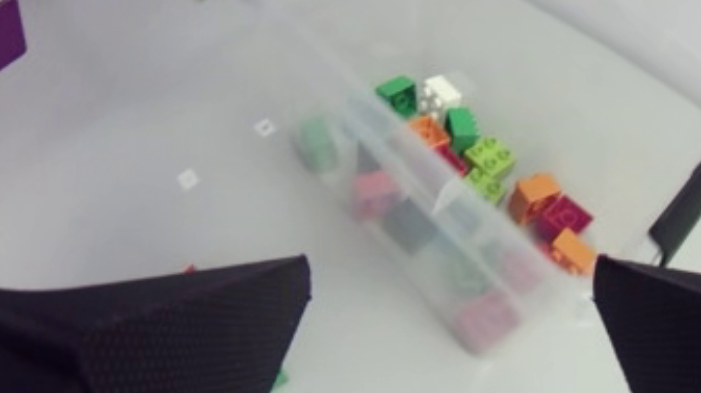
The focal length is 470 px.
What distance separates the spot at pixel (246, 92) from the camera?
17.8 inches.

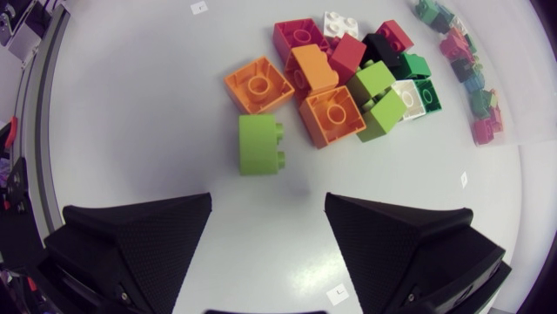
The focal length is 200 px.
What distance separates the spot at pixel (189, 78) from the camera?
5.3 inches.

